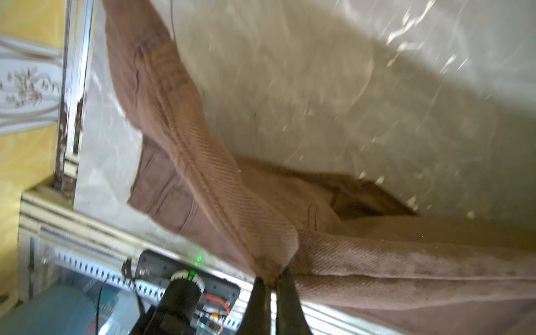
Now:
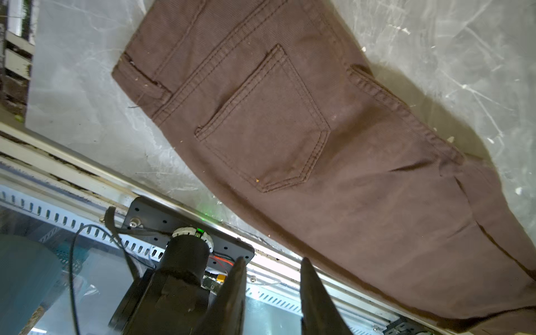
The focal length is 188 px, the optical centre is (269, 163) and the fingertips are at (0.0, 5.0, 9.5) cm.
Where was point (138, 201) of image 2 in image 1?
[145, 253]
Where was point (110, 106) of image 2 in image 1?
[123, 189]
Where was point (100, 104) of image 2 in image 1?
[116, 189]
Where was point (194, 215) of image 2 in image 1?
[187, 261]
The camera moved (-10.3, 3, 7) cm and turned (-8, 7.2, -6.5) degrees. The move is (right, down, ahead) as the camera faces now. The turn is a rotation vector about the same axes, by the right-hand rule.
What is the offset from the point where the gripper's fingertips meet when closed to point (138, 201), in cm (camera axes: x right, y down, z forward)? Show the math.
Match in image 1: (145, 253)
Lens distortion: small
Without the rotation = (145, 253) rotated by (8, -7.2, 6.5) degrees = (107, 213)
Parallax in x = 107 - 138 = -31 px
Pixels from centre = 107 - 269 = -162 px
Depth = (focal length * move right - pixels from centre * move ahead) / parallax = (188 * (-10.3) - (-162) * 7) / (-31) = (-1936.4 - (-1134)) / (-31) = -802.4 / (-31) = 25.9 cm
Right of the camera ~ -18.2 cm
Down from the camera ~ 5.0 cm
From the fingertips = (right, down, depth) - fingertips = (-18.2, 5.0, 25.9) - (0.0, 5.0, 9.5) = (-18.2, 0.0, 16.4) cm
If I closed now, would that point be between the fingertips? no
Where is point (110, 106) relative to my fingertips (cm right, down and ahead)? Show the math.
Match in image 1: (123, 189)
Lens distortion: small, but non-square pixels can throw off triangulation
Depth ~ 21.5 cm
Right of the camera ~ -18.2 cm
Down from the camera ~ -6.1 cm
From the fingertips = (right, down, depth) - fingertips = (-18.2, -6.1, 21.5) - (0.0, 5.0, 9.5) = (-18.2, -11.1, 12.0) cm
If I closed now, would that point be between the fingertips? no
